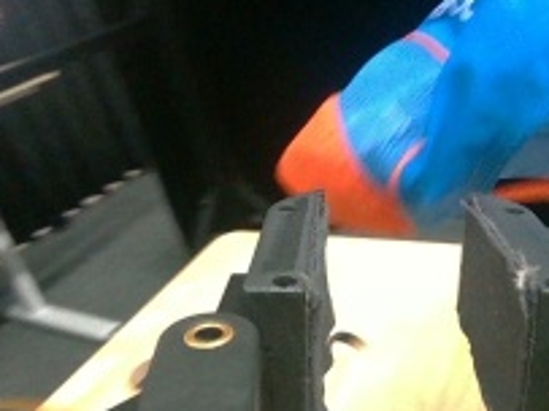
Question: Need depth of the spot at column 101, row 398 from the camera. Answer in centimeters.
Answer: Looks like 55.6 centimeters.

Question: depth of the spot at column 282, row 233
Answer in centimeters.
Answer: It's roughly 9.4 centimeters from the lens.

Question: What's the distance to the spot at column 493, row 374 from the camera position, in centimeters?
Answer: The spot at column 493, row 374 sits about 8.6 centimeters away.

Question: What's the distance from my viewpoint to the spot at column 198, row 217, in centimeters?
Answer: The spot at column 198, row 217 sits about 175.9 centimeters away.

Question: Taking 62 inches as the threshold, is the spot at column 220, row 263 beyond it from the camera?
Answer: No

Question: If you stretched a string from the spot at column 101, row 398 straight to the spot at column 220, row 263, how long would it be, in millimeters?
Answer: roughly 220 millimeters

